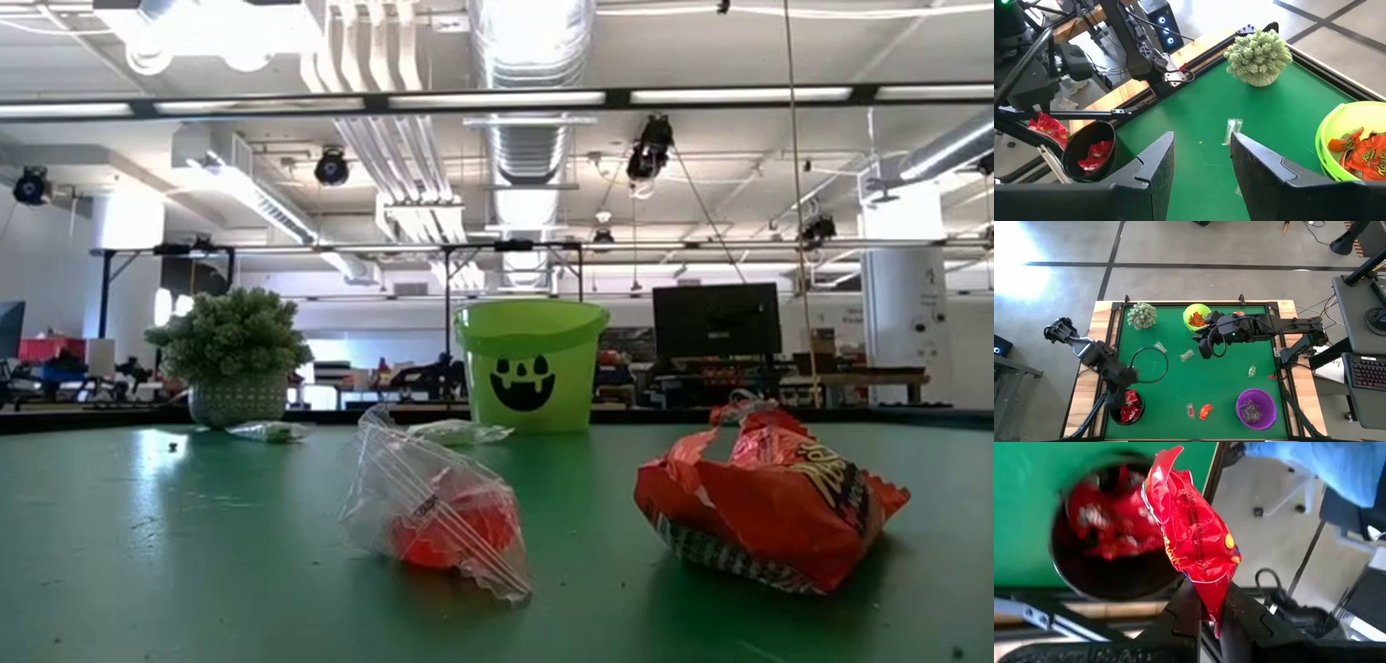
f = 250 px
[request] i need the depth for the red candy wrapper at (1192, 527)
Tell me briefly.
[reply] Roughly 89 millimetres.
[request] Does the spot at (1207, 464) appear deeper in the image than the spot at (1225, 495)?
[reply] No.
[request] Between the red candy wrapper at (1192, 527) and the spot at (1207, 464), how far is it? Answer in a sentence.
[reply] The distance is about 307 millimetres.
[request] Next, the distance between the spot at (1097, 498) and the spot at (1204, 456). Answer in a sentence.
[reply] I'd say 168 millimetres.
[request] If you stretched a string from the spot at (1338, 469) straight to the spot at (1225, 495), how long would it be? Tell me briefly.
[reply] Just about 803 millimetres.
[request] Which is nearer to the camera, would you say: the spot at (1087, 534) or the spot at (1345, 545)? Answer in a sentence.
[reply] The spot at (1087, 534) is the nearer one.
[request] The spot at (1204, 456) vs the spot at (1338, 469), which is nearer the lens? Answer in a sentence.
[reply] It looks like the spot at (1204, 456) is nearer.
